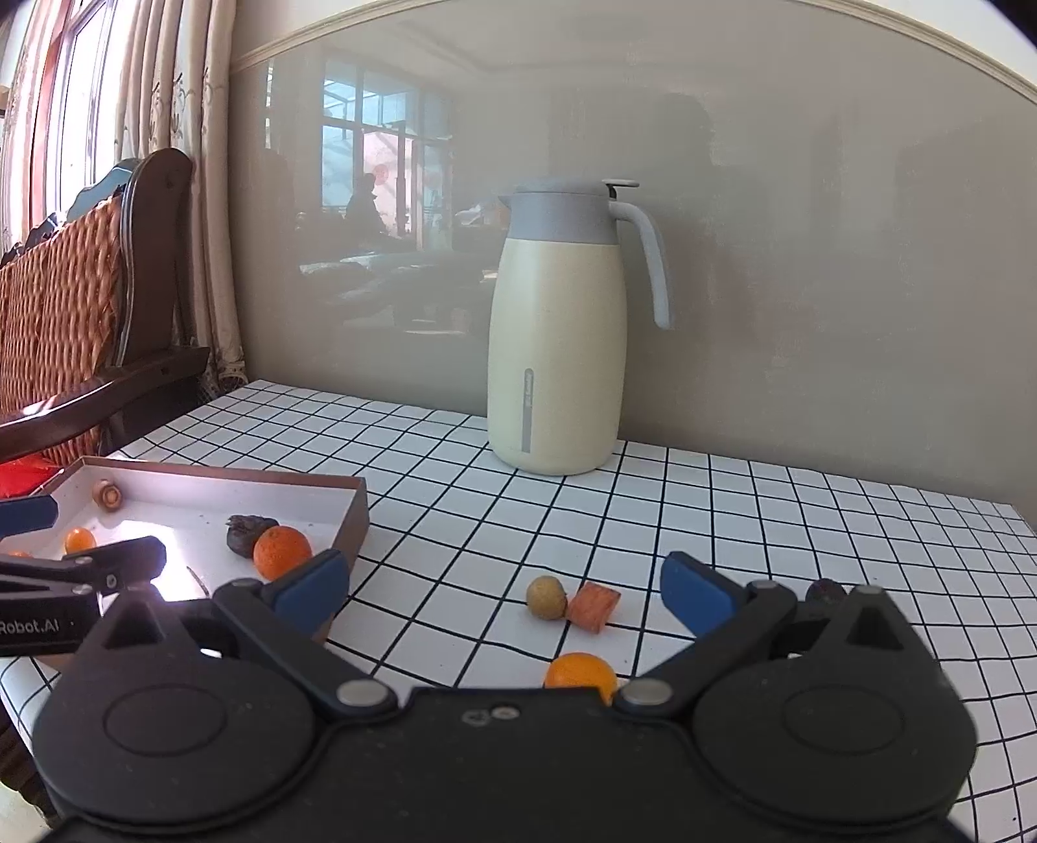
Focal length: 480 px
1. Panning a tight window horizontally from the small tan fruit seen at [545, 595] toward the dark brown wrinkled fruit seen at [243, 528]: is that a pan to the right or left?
left
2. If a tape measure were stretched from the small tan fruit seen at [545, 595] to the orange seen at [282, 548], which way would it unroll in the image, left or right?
left
